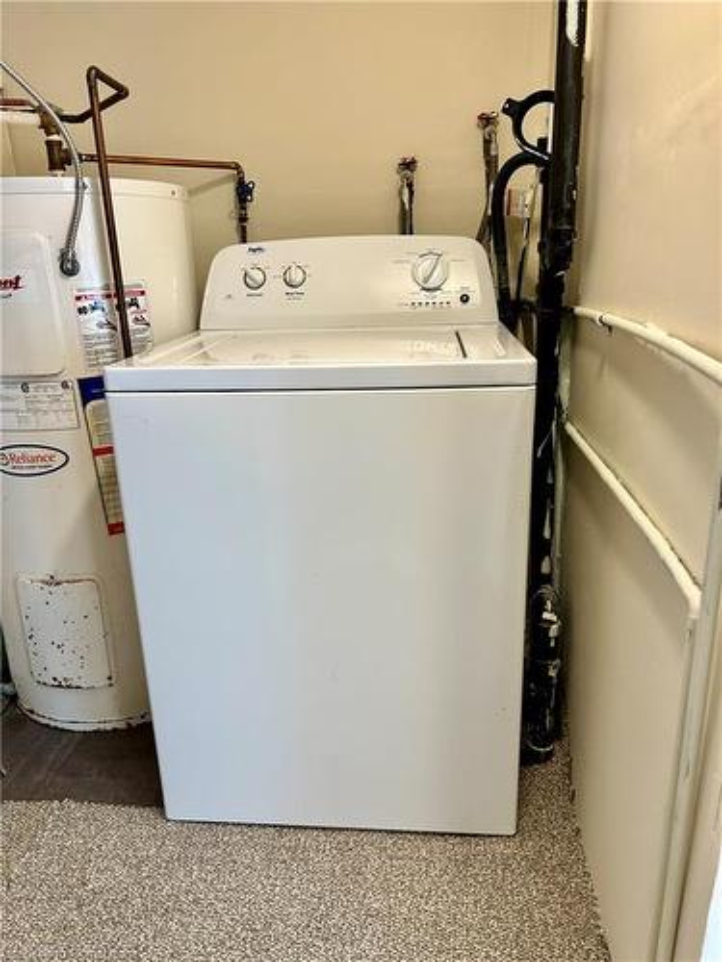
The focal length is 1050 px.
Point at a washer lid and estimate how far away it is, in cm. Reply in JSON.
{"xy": [330, 358], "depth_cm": 173.6}
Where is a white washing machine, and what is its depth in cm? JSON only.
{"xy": [332, 537], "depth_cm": 176.1}
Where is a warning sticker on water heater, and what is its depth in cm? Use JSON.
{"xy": [103, 451], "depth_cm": 206.9}
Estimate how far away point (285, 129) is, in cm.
231.5
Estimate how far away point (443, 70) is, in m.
2.254
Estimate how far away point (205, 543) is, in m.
1.793
